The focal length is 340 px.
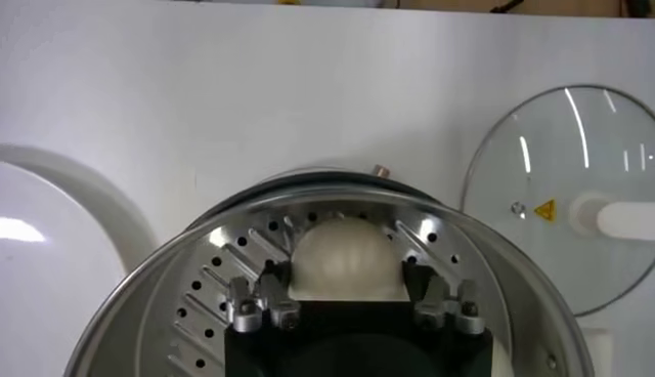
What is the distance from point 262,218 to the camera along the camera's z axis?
0.763 feet

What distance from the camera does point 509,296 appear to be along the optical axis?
0.787 ft

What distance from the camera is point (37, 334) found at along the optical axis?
0.367 metres

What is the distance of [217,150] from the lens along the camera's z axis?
36.9 cm

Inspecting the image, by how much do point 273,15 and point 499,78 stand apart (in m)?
0.269

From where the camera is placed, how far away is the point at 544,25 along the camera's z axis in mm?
392

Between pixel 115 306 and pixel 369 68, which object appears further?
pixel 369 68

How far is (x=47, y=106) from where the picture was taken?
344 mm

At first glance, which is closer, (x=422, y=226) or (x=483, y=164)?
(x=422, y=226)

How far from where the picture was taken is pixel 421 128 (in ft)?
1.278

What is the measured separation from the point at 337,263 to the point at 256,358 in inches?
3.63

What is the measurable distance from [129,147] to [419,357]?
1.175 ft

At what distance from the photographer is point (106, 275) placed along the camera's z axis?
355 millimetres

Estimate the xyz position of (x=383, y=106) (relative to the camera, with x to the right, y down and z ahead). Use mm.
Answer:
(59, -96, 382)

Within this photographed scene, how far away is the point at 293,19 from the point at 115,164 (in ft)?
0.813

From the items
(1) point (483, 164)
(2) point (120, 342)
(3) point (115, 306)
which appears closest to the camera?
(3) point (115, 306)

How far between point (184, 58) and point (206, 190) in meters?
0.141

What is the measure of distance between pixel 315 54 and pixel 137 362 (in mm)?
323

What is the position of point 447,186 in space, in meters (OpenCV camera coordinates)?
(0.139, -0.004, 0.401)

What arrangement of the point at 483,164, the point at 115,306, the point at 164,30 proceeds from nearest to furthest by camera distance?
the point at 115,306 → the point at 164,30 → the point at 483,164

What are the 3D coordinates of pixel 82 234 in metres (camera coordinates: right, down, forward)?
(-0.261, 0.046, 0.348)

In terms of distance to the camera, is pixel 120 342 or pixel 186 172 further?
pixel 186 172

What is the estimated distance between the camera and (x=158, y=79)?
353 millimetres
